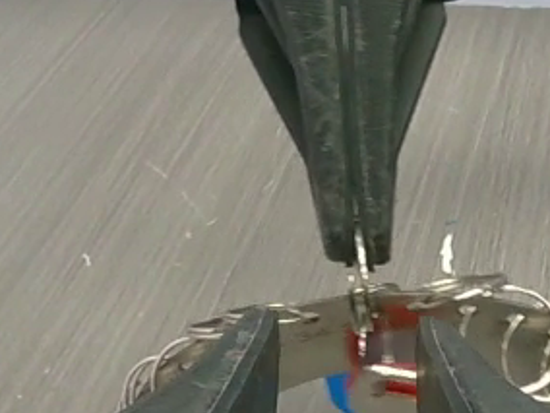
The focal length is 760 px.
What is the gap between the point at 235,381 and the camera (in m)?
0.105

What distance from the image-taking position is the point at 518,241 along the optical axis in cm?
46.5

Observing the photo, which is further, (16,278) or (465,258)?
(16,278)

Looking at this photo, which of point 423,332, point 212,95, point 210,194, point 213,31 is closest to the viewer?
point 423,332

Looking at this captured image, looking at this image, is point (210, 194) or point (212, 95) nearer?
point (210, 194)

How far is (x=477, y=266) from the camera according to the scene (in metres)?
0.459

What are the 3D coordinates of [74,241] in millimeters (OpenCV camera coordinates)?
(-142, 26, 559)

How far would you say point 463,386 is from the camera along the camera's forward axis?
0.099 metres

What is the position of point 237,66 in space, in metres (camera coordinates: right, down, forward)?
(-0.031, -0.119, 0.667)

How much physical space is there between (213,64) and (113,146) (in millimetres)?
118

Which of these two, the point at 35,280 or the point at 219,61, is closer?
the point at 35,280

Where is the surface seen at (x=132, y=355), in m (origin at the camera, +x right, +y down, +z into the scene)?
(-0.087, 0.092, 0.474)

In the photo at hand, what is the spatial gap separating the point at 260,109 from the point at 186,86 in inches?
3.24

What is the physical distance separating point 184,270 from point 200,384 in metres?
0.414

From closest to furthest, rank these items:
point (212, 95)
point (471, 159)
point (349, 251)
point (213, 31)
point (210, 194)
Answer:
point (349, 251)
point (471, 159)
point (210, 194)
point (212, 95)
point (213, 31)

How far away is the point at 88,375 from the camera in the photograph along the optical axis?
0.471 metres

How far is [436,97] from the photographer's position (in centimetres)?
58.1

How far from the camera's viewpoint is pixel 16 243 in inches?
22.51

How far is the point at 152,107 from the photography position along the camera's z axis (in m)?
0.653

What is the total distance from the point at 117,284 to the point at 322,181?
0.393 metres

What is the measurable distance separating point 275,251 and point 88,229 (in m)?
0.147

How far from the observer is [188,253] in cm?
52.5

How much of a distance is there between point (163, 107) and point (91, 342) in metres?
0.233
